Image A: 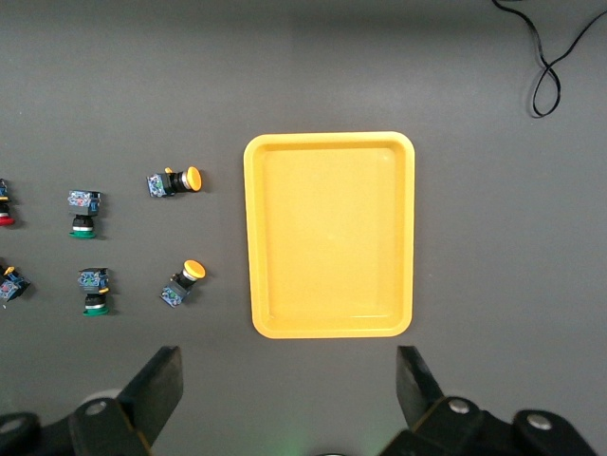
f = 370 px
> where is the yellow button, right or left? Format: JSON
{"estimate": "left"}
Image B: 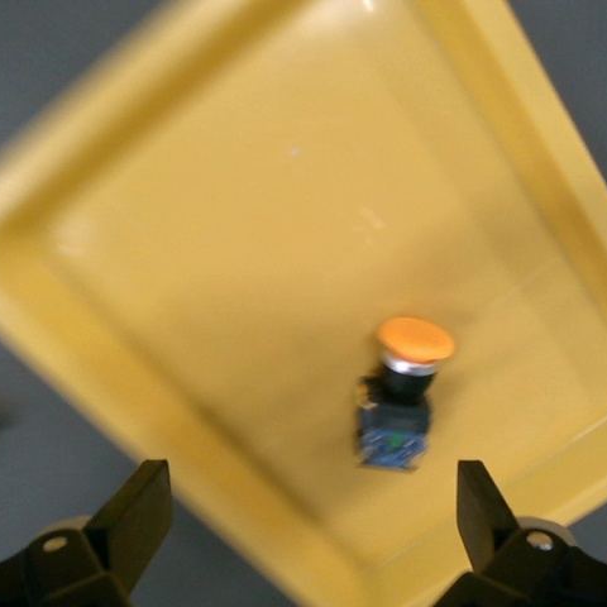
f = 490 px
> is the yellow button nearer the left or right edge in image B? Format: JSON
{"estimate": "right"}
